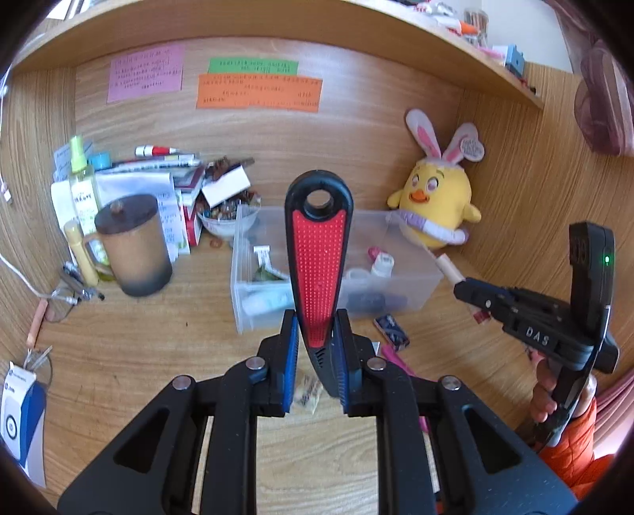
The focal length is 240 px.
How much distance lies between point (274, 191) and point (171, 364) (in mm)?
348

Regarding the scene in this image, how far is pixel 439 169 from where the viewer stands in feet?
1.28

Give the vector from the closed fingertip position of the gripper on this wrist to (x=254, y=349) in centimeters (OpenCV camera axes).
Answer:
(-6.7, 6.7, 11.5)

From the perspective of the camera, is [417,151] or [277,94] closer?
[277,94]

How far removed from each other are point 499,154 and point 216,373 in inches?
22.30

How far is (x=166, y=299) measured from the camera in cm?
27.4

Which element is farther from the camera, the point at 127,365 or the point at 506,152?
the point at 506,152

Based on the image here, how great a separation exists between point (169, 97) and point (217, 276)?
0.31m

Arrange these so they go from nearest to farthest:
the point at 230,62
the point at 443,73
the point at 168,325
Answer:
the point at 168,325, the point at 230,62, the point at 443,73

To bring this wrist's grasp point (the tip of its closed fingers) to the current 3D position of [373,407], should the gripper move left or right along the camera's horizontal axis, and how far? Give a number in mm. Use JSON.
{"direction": "right", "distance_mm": 17}

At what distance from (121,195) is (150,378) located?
0.762 ft

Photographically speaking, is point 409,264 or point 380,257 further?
point 409,264

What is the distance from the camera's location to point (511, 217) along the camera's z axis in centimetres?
33.9

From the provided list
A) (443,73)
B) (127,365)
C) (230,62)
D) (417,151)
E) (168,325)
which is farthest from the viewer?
(417,151)

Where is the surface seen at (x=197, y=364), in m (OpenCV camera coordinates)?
(-0.125, 0.113, 0.216)

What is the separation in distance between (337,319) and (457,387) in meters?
0.06

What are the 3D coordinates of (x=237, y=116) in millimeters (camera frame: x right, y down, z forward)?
(-133, -235, 345)

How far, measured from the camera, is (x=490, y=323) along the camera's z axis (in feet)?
1.04

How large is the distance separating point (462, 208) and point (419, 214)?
0.08 m

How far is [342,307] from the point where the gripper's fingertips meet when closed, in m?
0.15

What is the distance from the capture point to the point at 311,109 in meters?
0.37

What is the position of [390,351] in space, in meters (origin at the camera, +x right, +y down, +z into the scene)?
(0.085, 0.111, 0.260)

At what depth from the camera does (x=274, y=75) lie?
0.32 metres

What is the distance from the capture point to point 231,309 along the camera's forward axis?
11.19 inches

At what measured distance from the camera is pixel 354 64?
12.90 inches

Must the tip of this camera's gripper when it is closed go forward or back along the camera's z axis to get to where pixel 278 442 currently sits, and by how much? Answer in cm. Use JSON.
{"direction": "forward", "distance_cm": 3.7}

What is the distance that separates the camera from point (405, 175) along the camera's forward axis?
1.642 ft
